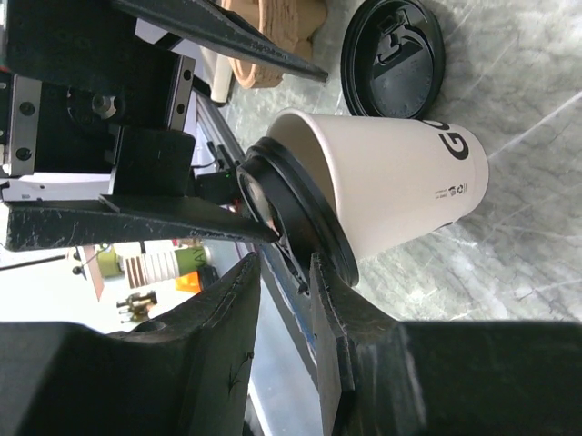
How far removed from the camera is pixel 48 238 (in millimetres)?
158

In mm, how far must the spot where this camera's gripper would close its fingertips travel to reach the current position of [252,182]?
45

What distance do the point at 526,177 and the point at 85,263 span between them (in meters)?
1.112

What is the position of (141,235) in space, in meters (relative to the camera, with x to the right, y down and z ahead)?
(-0.077, 0.010, 0.176)

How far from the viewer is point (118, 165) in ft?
0.619

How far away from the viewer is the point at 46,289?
2.885m

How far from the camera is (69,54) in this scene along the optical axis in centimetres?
15.1

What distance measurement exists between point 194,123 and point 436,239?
2.494 ft

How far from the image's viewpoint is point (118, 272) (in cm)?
308.9

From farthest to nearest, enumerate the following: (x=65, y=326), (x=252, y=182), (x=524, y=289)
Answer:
(x=524, y=289)
(x=252, y=182)
(x=65, y=326)

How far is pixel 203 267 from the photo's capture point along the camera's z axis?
1009 millimetres

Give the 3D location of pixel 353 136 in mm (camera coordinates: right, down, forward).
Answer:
(24, -35, 156)

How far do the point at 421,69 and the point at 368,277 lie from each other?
0.184 m

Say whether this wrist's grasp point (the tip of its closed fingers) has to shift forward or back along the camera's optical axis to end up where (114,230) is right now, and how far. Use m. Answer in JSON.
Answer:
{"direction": "forward", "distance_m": 0.021}

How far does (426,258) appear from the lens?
0.259 metres

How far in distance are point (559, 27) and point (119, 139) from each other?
21.8 cm

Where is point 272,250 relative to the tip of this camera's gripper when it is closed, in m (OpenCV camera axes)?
(-0.033, 0.033, 0.391)

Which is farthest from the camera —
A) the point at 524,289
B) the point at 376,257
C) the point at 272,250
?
the point at 272,250

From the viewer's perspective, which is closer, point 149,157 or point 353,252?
point 353,252

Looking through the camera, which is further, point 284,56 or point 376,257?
point 376,257

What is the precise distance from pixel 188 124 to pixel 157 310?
7.540 feet

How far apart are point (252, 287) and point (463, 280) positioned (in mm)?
168

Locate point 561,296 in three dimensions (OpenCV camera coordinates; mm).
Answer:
(133, 41, 179)

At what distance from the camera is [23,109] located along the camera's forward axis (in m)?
0.152

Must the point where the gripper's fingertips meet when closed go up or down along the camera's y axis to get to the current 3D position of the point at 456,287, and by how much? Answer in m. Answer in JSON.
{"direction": "down", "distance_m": 0.030}

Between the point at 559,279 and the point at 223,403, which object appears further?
the point at 559,279

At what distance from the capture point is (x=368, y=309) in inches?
3.45
